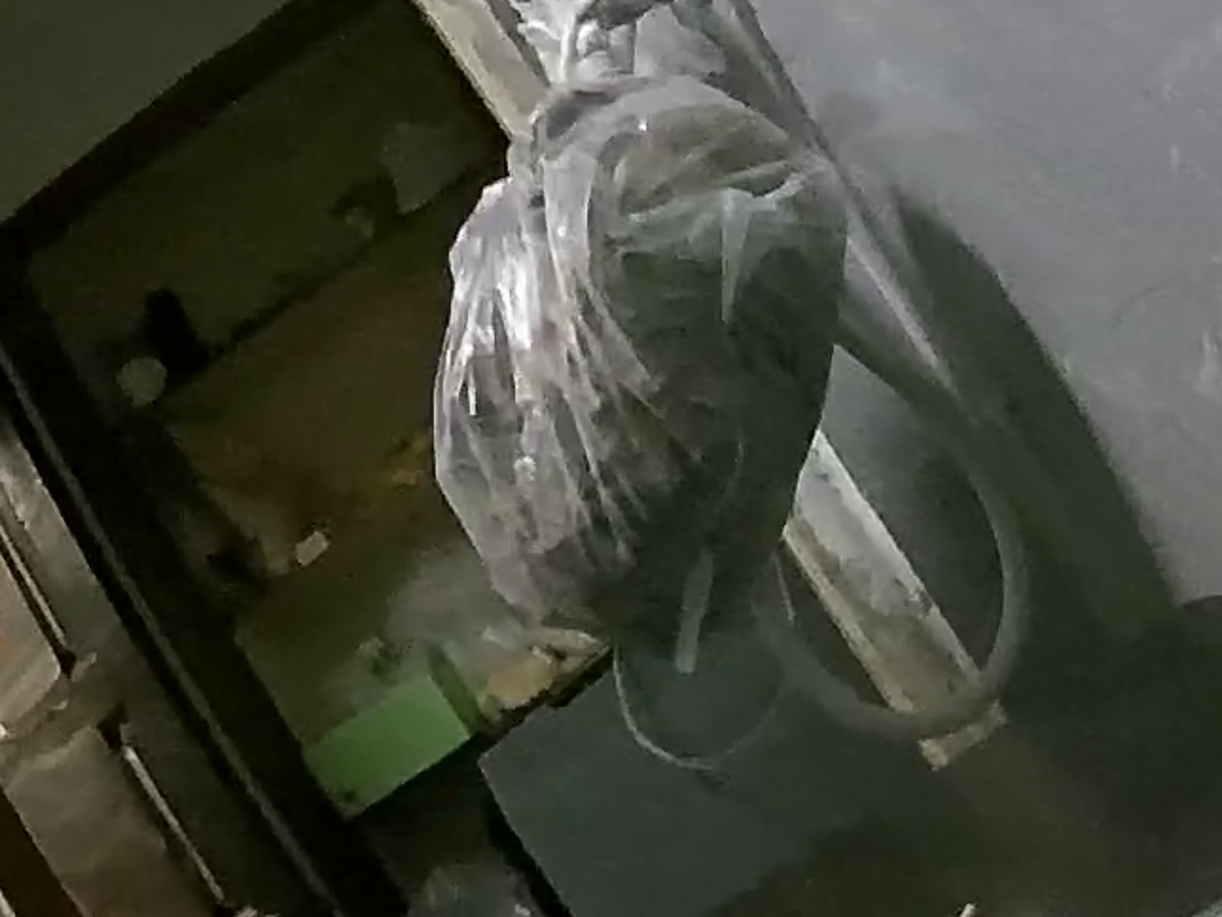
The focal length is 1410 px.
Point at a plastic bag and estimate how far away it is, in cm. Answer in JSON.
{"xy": [646, 279], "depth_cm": 65.2}
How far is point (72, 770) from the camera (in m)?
1.75
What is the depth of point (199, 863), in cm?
175.2
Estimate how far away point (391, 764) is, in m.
2.16
